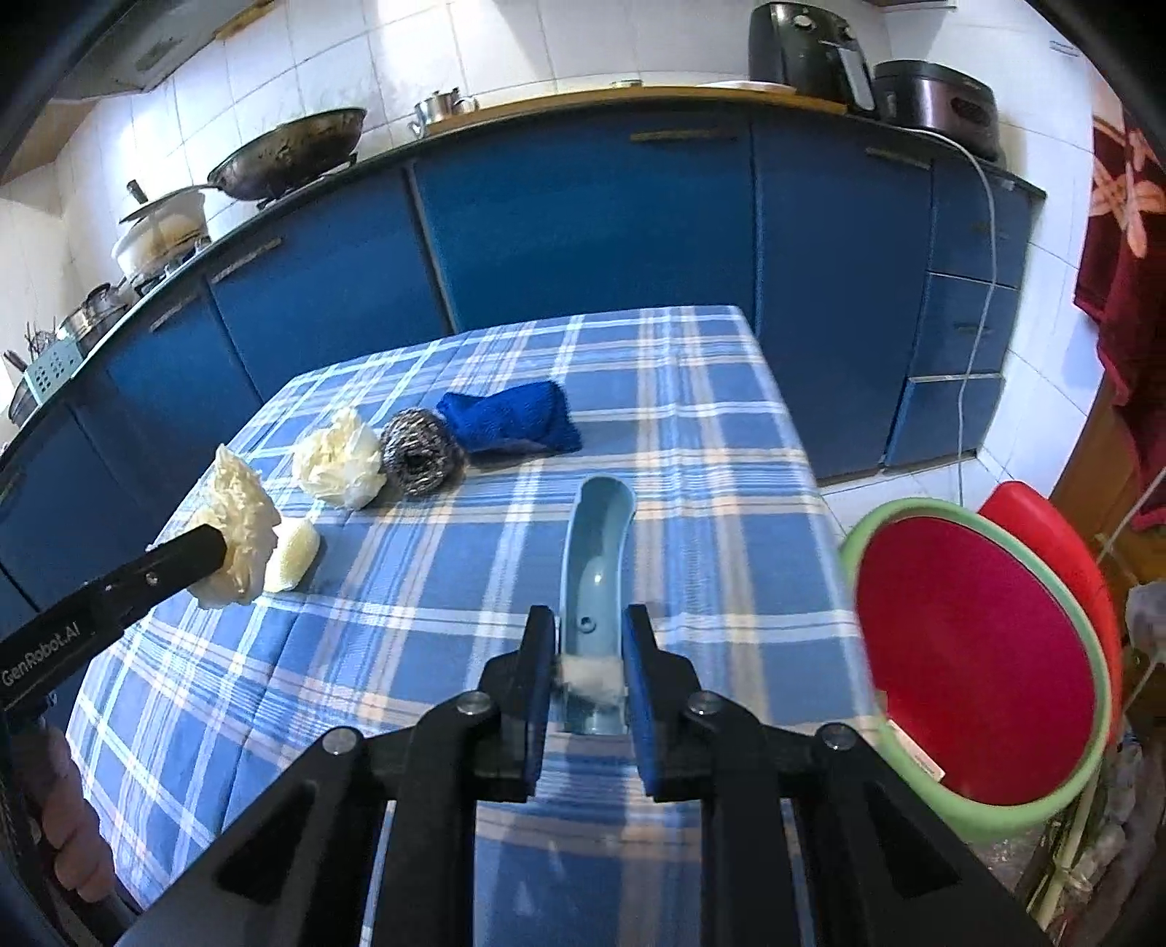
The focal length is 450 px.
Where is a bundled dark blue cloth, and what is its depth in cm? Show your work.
Pixel: (524, 419)
Edge pixels: (445, 418), (569, 416)
Span in pixels = √((569 - 445)² + (418 - 416)²) = 124 px
True span ≈ 7.4 cm
Distance from the camera = focal length × true span / span in pixels = 450 × 7.4 / 124 = 26.9 cm
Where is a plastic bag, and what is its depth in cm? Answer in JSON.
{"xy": [334, 462], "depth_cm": 23.6}
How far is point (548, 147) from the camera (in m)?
0.437
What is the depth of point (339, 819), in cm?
4.7
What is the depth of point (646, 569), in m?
0.197
